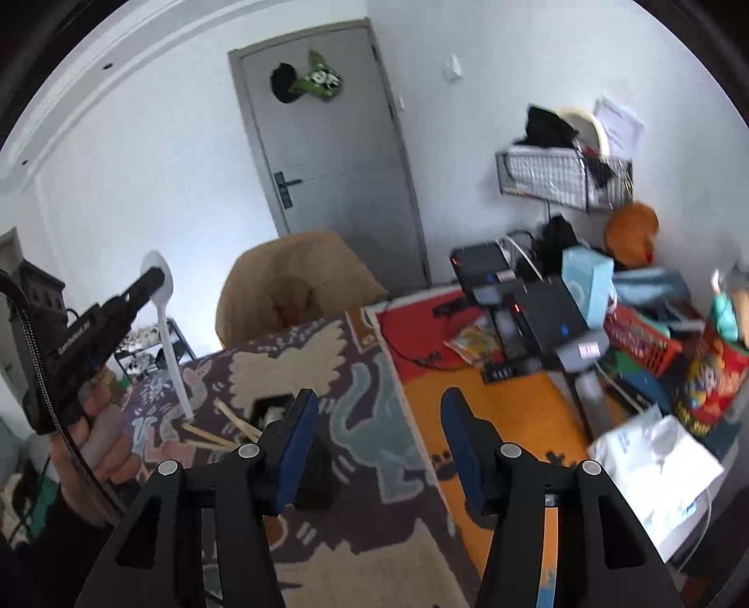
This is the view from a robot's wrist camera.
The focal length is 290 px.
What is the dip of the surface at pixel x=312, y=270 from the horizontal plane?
61 deg
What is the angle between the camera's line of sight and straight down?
62 deg
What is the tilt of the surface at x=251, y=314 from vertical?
22 deg
